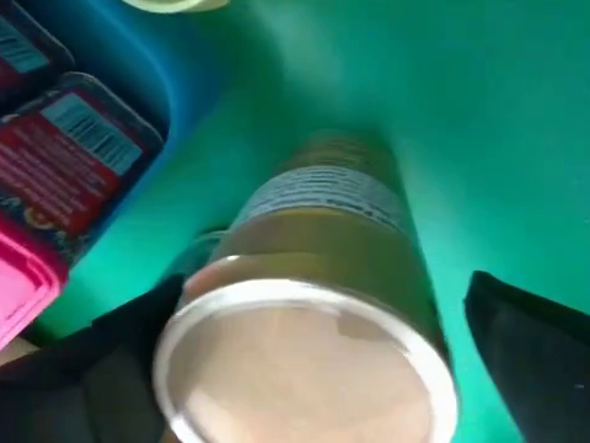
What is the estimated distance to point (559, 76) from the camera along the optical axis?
0.147 m

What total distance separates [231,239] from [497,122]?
12.3cm

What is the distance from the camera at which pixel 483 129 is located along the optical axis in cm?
15.9

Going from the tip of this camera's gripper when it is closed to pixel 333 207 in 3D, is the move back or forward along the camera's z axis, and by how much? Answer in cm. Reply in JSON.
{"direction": "back", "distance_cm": 1.9}

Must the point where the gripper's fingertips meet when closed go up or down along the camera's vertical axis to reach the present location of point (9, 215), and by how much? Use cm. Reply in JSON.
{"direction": "up", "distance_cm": 2.2}

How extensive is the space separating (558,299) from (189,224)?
0.180m

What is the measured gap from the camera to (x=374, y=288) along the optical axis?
0.221 feet

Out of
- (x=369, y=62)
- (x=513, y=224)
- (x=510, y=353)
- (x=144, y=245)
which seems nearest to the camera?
(x=510, y=353)

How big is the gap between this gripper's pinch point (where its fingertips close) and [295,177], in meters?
0.034

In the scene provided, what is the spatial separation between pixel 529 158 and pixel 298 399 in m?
0.140

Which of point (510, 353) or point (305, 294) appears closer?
point (305, 294)

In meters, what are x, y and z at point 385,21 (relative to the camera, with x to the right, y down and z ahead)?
(0.033, -0.073, 0.147)

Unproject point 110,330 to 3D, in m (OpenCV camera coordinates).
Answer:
(-0.034, 0.020, 0.071)

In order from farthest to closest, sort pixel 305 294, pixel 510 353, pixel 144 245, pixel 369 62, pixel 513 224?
pixel 144 245, pixel 513 224, pixel 369 62, pixel 510 353, pixel 305 294

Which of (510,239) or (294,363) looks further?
(510,239)

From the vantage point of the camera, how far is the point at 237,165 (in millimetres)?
179

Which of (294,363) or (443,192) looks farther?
(443,192)

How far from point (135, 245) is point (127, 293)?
3.3 cm

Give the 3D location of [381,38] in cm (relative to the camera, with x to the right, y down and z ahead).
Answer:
(3.2, -6.8, 14.9)

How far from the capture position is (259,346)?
0.238 ft

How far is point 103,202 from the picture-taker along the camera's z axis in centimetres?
12.4

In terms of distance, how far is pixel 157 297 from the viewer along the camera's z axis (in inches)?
3.46

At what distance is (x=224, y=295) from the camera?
0.227 ft

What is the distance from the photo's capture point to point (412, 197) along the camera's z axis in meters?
0.175

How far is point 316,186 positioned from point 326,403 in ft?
0.168

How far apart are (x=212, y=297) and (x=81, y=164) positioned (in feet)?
0.273

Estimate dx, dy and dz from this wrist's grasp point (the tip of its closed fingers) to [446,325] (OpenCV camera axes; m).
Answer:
(0.068, 0.033, 0.093)
